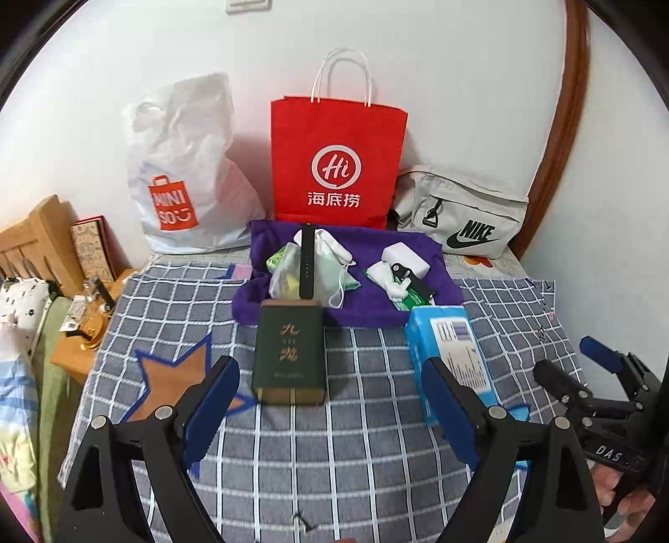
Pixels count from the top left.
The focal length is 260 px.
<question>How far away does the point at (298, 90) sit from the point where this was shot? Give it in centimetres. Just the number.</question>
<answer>38.9</answer>
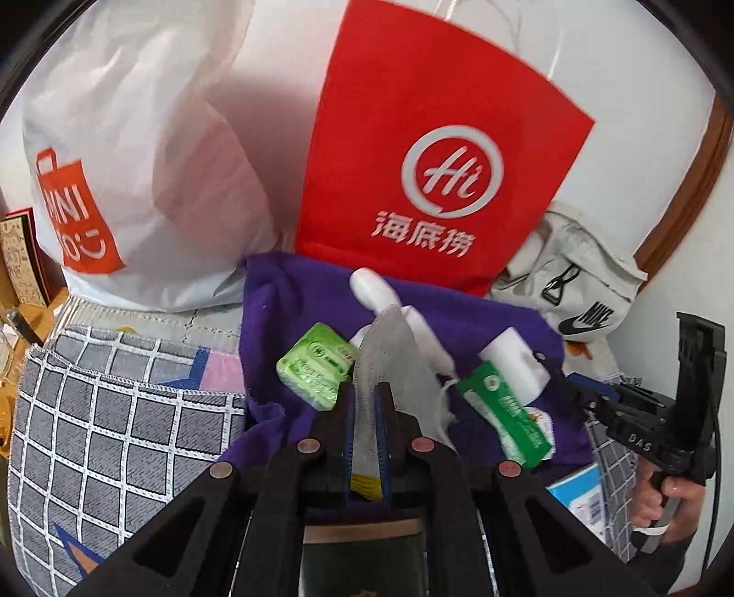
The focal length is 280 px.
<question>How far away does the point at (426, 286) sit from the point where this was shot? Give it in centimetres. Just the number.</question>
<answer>28.5</answer>
